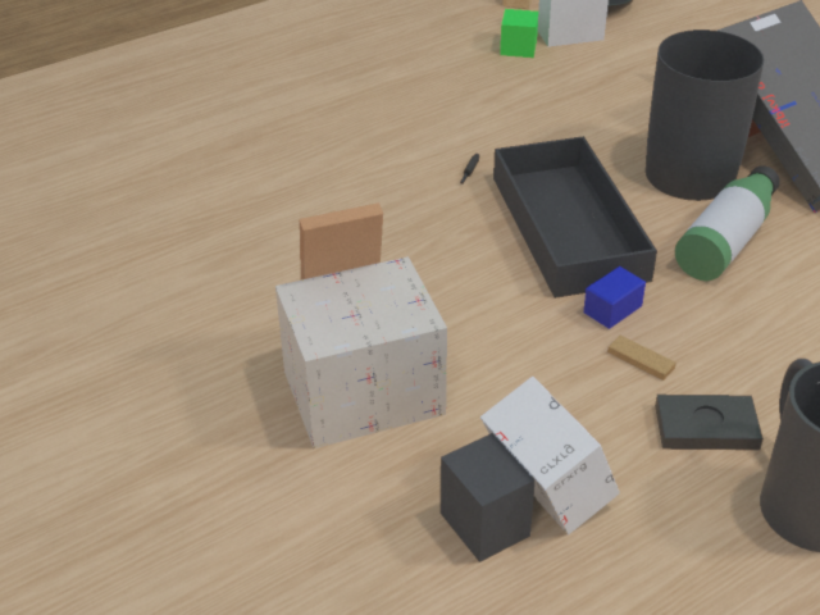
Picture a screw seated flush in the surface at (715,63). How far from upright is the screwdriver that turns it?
90°
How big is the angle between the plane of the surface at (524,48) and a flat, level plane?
90°
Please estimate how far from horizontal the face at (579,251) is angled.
0°
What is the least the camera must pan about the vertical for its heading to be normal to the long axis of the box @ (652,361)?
39°
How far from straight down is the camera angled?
49°
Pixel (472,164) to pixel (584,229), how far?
14.5 cm
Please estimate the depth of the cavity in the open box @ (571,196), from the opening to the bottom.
3.3 cm
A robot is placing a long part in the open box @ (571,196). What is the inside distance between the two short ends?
18.4 cm
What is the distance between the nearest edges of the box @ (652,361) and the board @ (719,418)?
2.8 cm
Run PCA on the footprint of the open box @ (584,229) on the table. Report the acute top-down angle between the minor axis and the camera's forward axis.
76°
